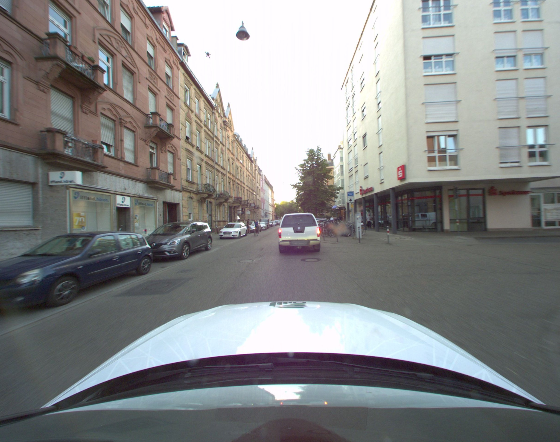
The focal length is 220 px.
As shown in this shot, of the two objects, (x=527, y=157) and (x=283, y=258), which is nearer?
(x=283, y=258)

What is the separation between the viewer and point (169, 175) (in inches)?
635

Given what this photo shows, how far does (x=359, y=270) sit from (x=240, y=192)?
119 feet

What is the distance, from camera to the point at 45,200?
8.72m

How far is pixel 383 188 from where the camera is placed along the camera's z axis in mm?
16487

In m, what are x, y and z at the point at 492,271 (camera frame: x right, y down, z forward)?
(5.48, 1.29, 5.67)

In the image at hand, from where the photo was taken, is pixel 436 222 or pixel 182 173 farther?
pixel 182 173

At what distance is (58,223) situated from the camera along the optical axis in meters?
9.14

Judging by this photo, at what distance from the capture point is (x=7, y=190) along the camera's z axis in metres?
7.77

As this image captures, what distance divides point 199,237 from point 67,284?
634cm

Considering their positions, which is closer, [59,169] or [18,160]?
[18,160]

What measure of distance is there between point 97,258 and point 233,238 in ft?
48.3

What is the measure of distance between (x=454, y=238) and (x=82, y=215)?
19727 mm

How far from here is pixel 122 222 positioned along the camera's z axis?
13.1 m

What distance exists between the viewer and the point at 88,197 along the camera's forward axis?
11485 millimetres

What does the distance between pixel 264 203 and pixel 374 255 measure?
218 ft

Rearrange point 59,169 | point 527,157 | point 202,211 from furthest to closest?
point 202,211, point 527,157, point 59,169

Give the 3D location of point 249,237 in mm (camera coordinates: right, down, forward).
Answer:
(-2793, 1505, 20499)

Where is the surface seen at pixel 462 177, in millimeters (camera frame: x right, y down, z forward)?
(10506, -2458, 12587)

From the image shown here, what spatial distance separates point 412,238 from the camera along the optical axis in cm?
1336

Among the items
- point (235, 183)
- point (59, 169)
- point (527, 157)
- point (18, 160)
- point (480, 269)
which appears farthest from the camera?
point (235, 183)

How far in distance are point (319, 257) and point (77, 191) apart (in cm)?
1079

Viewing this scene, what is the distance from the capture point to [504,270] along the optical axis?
568cm
